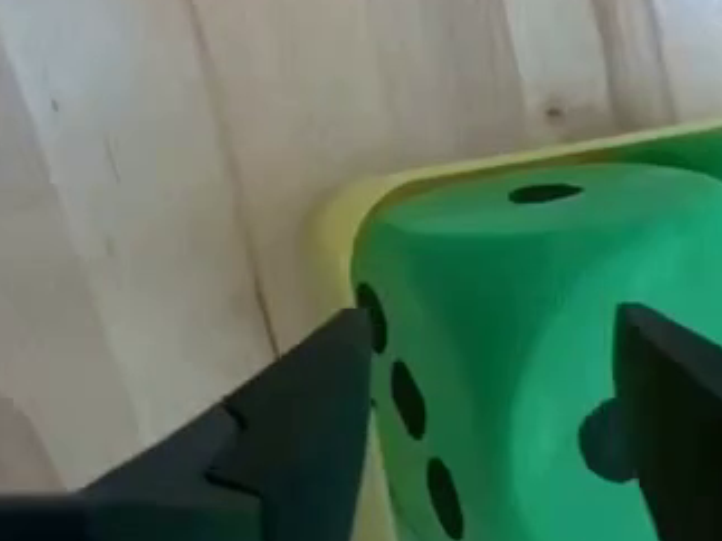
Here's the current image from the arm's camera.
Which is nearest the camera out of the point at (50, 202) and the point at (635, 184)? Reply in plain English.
The point at (635, 184) is closest.

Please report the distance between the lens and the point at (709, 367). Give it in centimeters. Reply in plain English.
Somewhere near 8.3 centimeters.

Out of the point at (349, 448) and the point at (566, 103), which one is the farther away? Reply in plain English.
My answer is the point at (566, 103).

